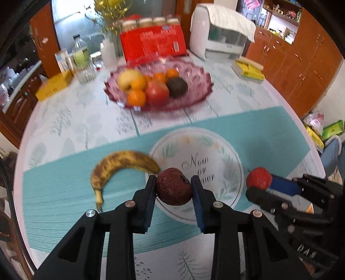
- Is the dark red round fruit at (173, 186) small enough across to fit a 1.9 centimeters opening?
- no
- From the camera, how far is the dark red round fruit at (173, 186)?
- approx. 10.1 centimeters
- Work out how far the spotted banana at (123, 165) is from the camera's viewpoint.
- approx. 22.8 centimeters
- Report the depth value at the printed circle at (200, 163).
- approx. 26.4 centimeters
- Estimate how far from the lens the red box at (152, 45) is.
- approx. 39.9 centimeters
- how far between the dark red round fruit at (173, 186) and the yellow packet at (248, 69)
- approx. 59.3 centimeters
